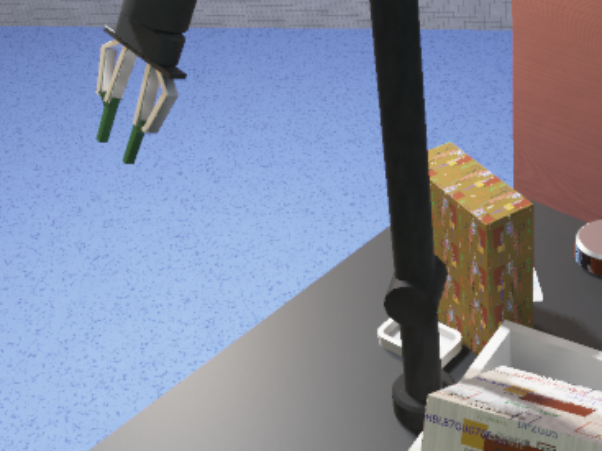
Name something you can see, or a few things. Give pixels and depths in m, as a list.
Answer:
- box (561,445): 0.926 m

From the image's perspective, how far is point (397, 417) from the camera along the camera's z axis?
1177 mm

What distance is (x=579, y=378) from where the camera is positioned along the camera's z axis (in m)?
1.145

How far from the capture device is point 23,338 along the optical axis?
268.2cm

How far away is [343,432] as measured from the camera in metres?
1.182

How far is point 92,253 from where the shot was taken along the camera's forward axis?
2.927m

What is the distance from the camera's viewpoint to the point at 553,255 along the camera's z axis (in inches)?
54.29
